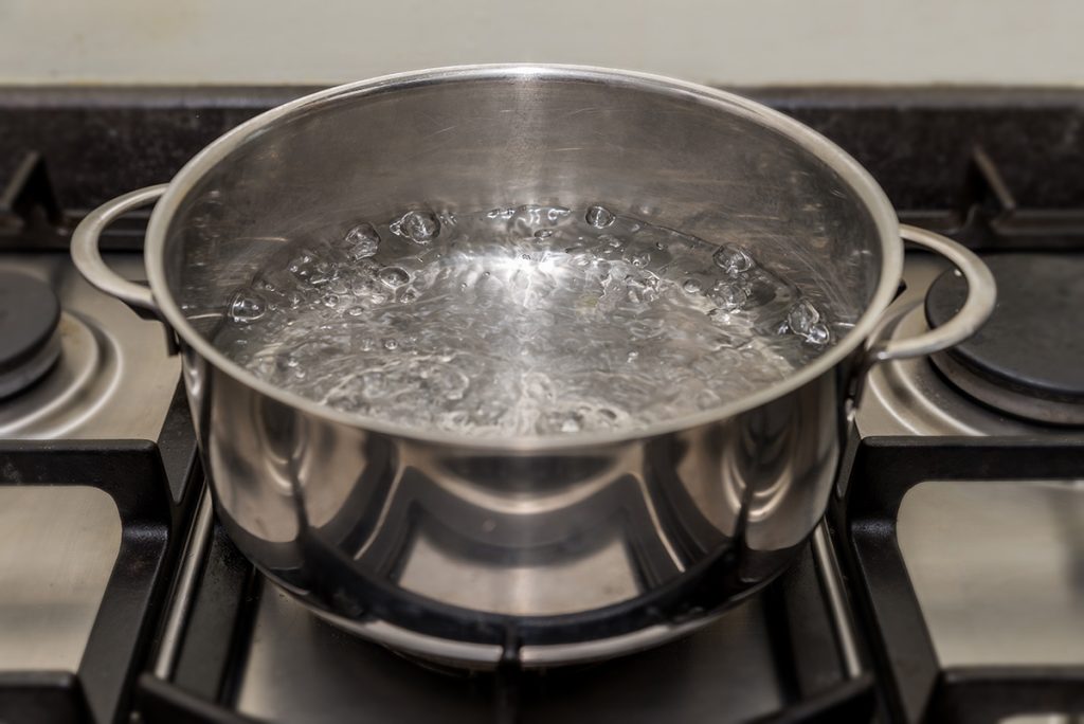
- depth at the silver cooking pot @ [521, 494]: 426 mm
- point-to-point distance the pot's right handle @ [942, 332]–the silver cooking pot @ [521, 494]: 123 mm
- lens-to-pot's right handle @ [942, 332] distance: 460 mm
